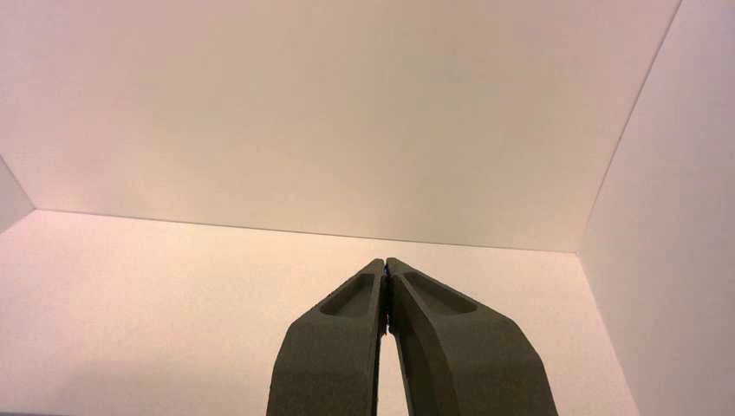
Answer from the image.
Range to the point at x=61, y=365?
438 mm.
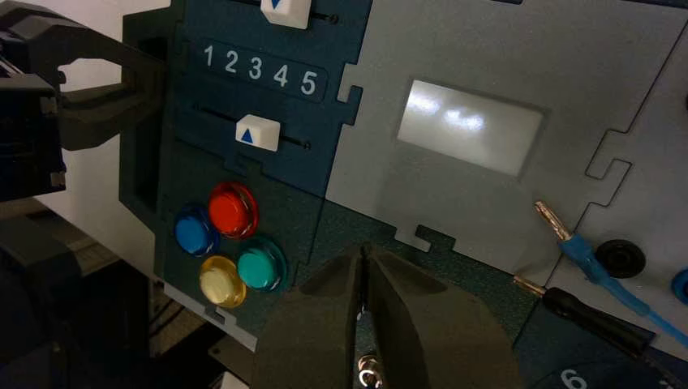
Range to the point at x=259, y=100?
169 mm.
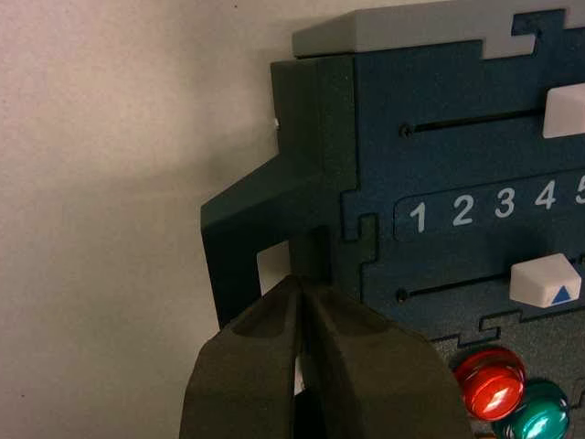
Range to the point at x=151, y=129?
182 mm.
